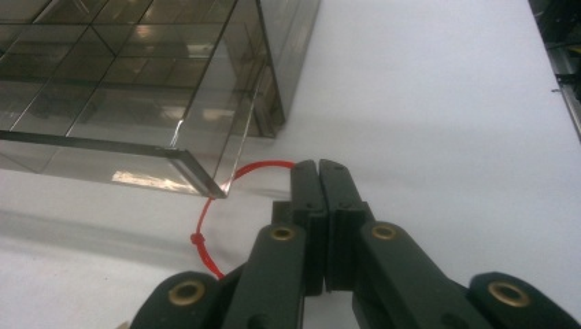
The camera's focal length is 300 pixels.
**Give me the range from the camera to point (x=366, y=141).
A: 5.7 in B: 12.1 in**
A

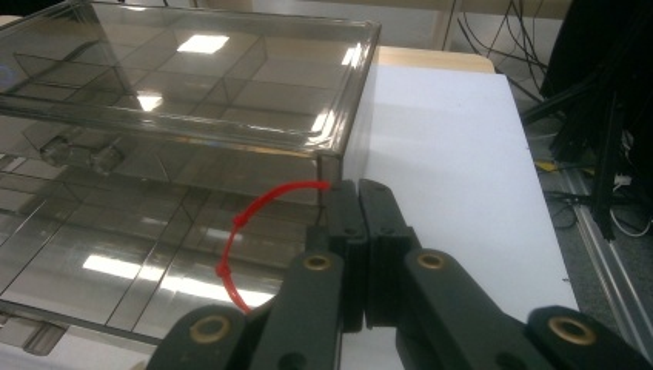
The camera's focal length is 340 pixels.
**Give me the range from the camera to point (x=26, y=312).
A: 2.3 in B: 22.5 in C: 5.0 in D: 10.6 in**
C

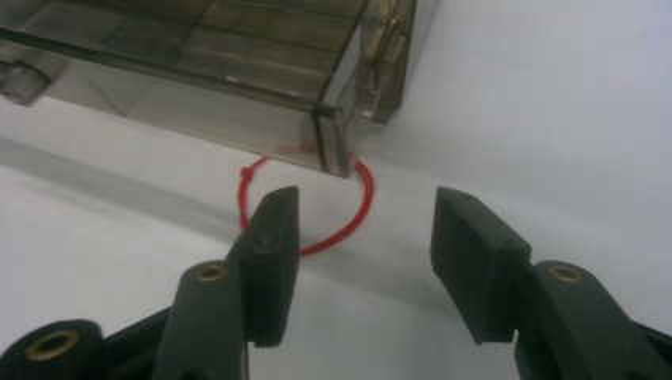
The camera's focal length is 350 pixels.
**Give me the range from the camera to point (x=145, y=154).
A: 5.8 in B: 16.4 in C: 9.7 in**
A

